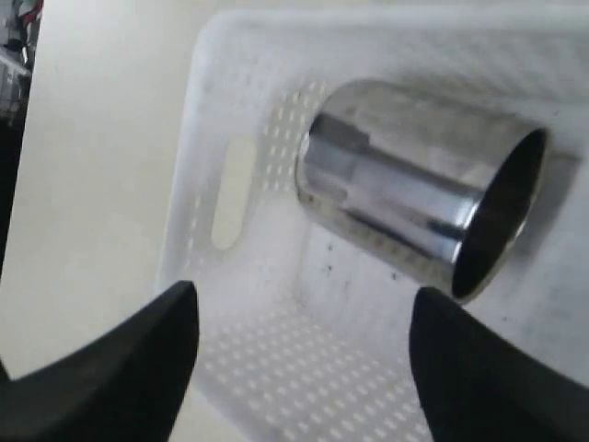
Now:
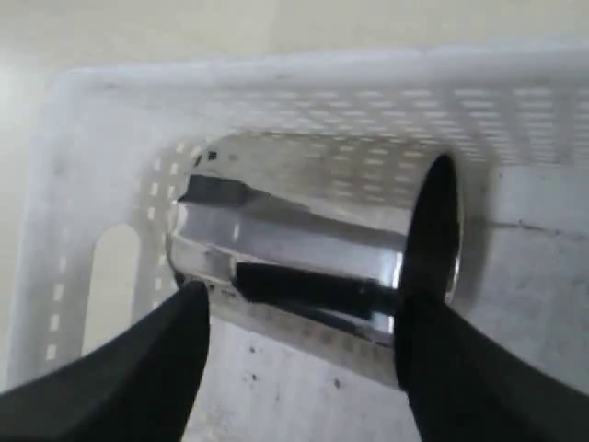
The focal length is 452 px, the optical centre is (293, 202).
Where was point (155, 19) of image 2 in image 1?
out of view
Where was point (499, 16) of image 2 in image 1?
out of view
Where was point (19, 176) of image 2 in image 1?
[122, 86]
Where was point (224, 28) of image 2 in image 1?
out of view
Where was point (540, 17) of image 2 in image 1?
out of view
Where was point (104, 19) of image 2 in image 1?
out of view
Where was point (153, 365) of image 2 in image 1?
on the gripper
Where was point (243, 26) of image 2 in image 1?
out of view
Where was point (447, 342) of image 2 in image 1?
on the gripper
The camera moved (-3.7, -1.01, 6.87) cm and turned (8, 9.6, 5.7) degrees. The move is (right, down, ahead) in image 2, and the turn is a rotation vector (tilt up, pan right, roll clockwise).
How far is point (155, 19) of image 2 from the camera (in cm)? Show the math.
Same point in image 1: out of view, so can't triangulate
Estimated depth ≈ 24.6 cm
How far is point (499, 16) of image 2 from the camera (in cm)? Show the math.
Same point in image 1: out of view, so can't triangulate
Estimated depth ≈ 15.7 cm
